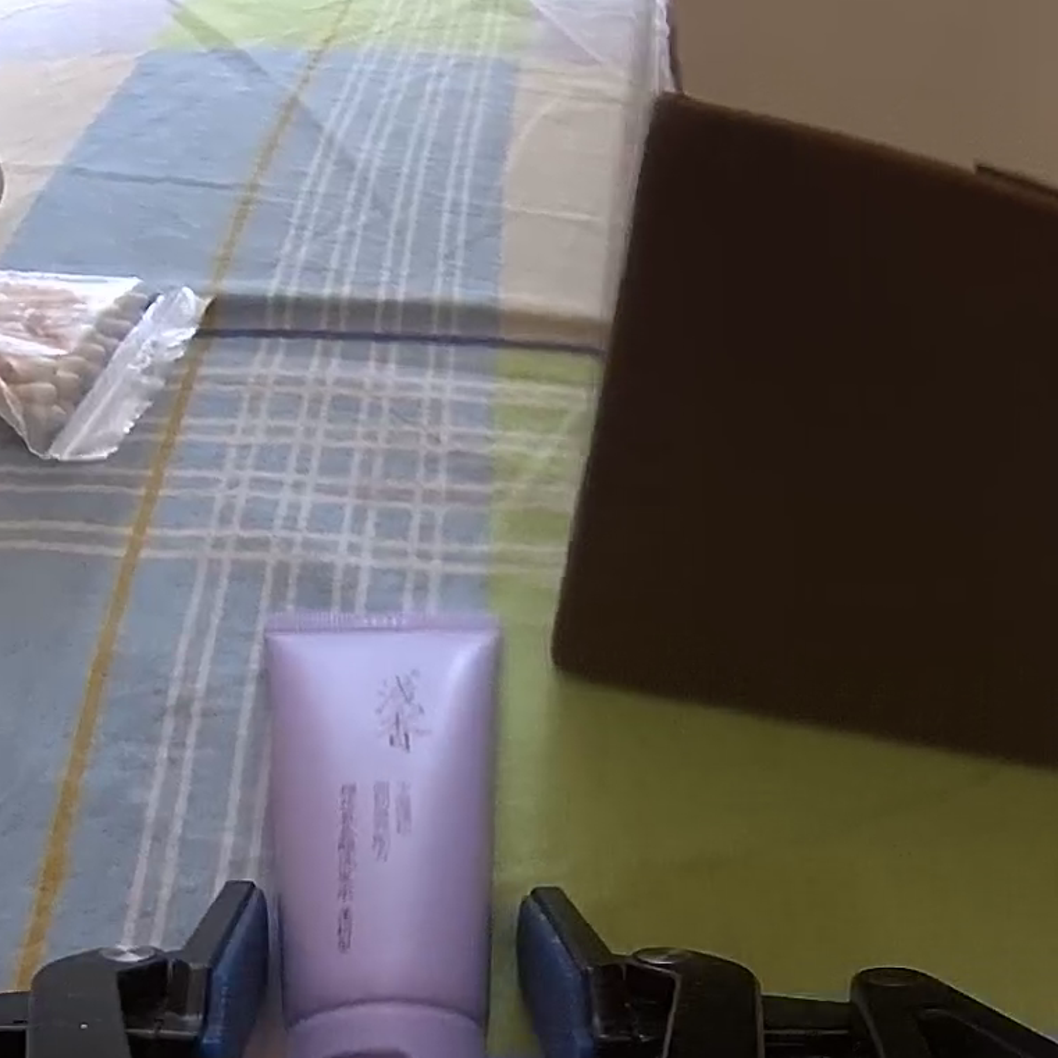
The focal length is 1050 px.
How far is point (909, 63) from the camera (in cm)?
27.2
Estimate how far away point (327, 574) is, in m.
0.21
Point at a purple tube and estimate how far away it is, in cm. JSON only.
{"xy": [381, 706], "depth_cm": 13.6}
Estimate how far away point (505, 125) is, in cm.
31.2
